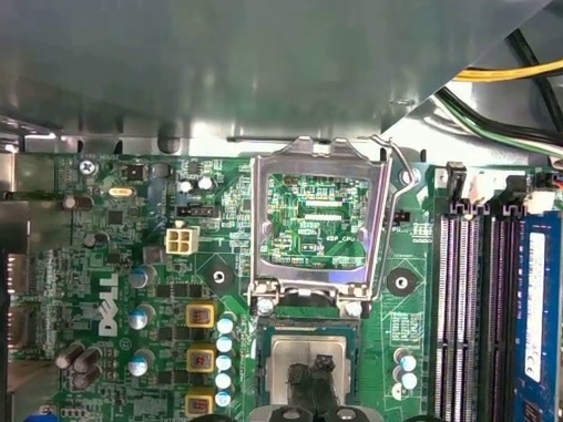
**From the camera, how far is the blue memory stick at 538,328?
A: 26.1 cm B: 9.4 cm C: 15.6 cm D: 5.6 cm**
C

**Depth to the cpu at 286,358, please.
A: 67.0 cm B: 9.0 cm C: 17.5 cm D: 34.2 cm**
C

**what is distance of the grey metal box at 208,29 to the camera
A: 10.2 cm B: 7.0 cm C: 4.8 cm**
B

**Now find how far the blue memory stick at 538,328 is from the grey metal box at 208,29.
A: 15.3 cm B: 7.8 cm C: 4.0 cm D: 29.8 cm**
A

**How far is the green motherboard at 130,270 from me, looking through this camera?
A: 26.7 cm B: 38.7 cm C: 18.4 cm**
C

**Depth estimate for the spot at pixel 336,215, please.
A: 52.2 cm B: 18.1 cm C: 30.8 cm**
B

**I'm wondering how far the spot at pixel 217,80 is from the green motherboard at 130,270.
A: 11.2 cm B: 5.9 cm**
A

